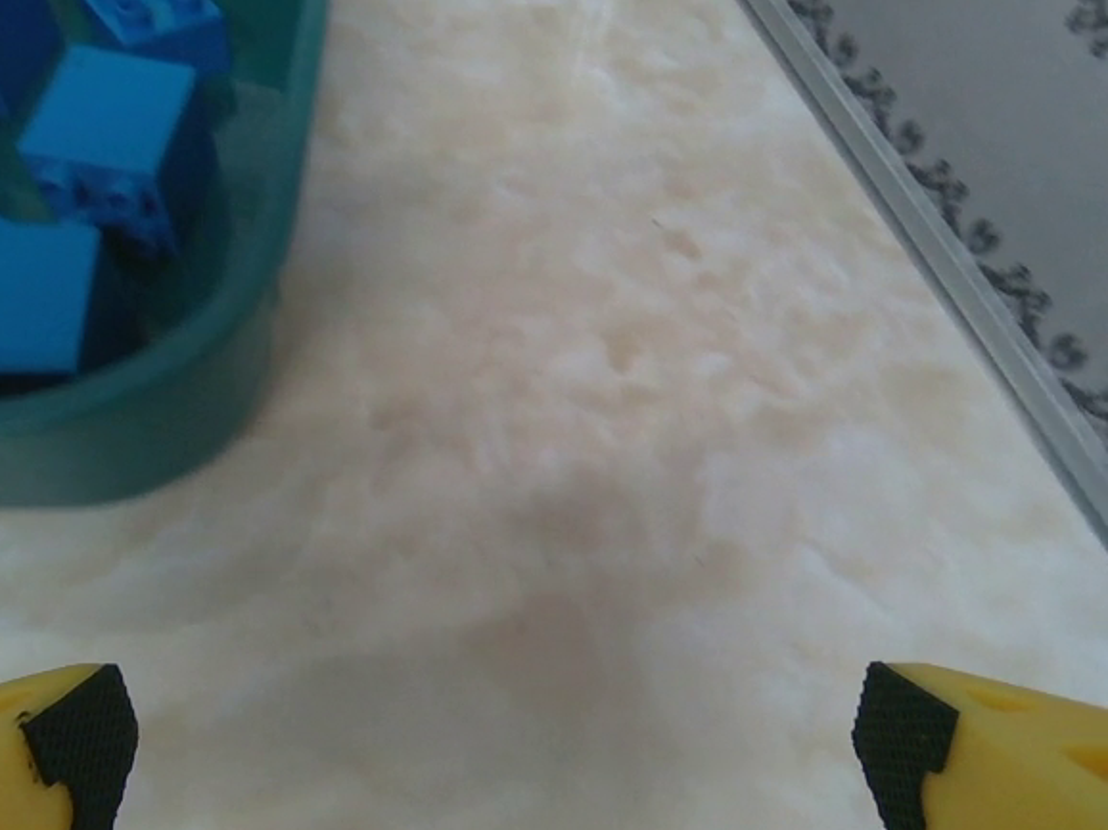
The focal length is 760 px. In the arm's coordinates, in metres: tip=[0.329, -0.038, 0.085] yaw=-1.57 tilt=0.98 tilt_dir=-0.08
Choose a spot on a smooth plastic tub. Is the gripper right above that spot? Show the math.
Smooth plastic tub: at (73, 430)
Spot straight below the gripper: (450, 763)
Gap right in the image ≈ -0.068 m
Gap up in the image ≈ 0.044 m
Image right, in the arm's axes = (cos(yaw), sin(yaw)) = (cos(-1.57), sin(-1.57)) = (0.001, -1.000)
Image up, in the arm's axes = (-sin(yaw), cos(yaw)) = (1.000, 0.001)
Move = gap right × image right + gap up × image up = -0.068 × (0.001, -1.000) + 0.044 × (1.000, 0.001) = (0.044, 0.068) m
Goal = tip + move = (0.329, -0.038) + (0.044, 0.068) = (0.373, 0.030) m
Length of the move = √(0.044² + 0.068²) = 0.081 m
Lined up (within 0.02 m)? 0.081 ≥ 0.02, so no
